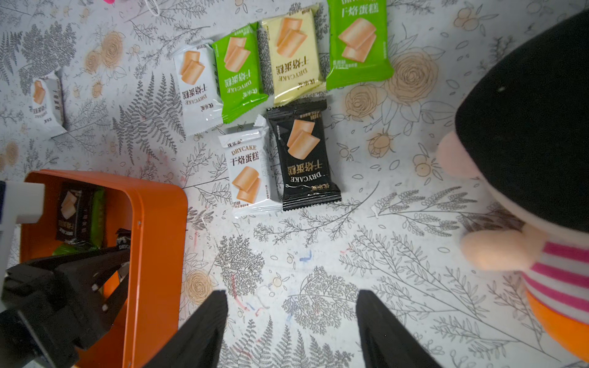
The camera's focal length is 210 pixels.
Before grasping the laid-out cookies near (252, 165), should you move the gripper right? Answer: no
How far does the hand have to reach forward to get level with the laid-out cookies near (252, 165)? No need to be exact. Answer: approximately 12 cm
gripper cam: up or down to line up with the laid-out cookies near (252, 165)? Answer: up
